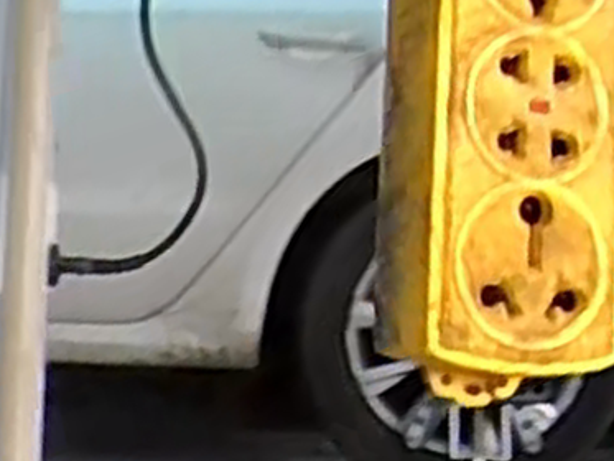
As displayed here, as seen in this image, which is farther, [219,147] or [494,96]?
[219,147]

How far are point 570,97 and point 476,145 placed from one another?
34 mm

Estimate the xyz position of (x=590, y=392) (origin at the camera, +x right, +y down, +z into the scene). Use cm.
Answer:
(48.8, 28.1, 241.6)

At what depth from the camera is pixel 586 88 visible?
39.7 cm

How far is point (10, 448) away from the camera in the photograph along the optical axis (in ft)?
2.64

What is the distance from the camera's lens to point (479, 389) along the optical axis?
0.41m

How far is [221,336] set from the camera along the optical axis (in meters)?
2.48

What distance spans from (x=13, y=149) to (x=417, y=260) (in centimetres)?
50.3

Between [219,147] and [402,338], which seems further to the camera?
[219,147]

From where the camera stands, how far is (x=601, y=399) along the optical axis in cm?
245.4

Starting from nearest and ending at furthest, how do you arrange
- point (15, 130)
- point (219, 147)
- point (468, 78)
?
point (468, 78) → point (15, 130) → point (219, 147)

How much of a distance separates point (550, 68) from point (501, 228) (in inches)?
1.89

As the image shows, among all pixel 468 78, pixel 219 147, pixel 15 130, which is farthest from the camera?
pixel 219 147

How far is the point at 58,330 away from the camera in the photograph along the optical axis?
2.50 metres

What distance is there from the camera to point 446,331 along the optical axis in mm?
380

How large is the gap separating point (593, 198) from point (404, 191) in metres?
0.06

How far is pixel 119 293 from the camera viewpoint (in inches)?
97.24

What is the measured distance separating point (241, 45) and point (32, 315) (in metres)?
1.33

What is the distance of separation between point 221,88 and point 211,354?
1.875ft

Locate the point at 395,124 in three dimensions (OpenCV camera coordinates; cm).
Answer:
(2.6, -3.2, 39.9)

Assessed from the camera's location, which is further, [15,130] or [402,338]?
[15,130]

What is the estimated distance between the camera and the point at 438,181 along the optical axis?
14.93 inches

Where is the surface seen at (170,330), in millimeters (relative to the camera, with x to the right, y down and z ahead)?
(-257, 188, 2496)
